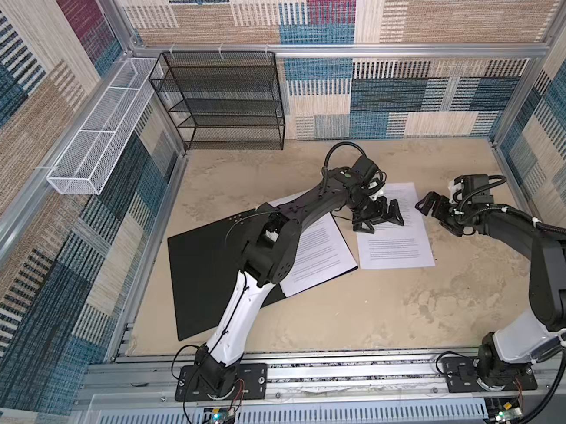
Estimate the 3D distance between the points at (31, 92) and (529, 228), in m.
0.958
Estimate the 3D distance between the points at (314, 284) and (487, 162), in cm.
74.7
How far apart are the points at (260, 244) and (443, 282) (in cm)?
55.1
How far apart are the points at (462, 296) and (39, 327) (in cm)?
95.4
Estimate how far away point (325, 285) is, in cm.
88.8
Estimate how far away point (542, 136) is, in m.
1.014
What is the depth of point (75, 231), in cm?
74.6
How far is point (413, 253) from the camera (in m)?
0.953
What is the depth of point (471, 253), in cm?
94.8
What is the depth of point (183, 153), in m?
1.246
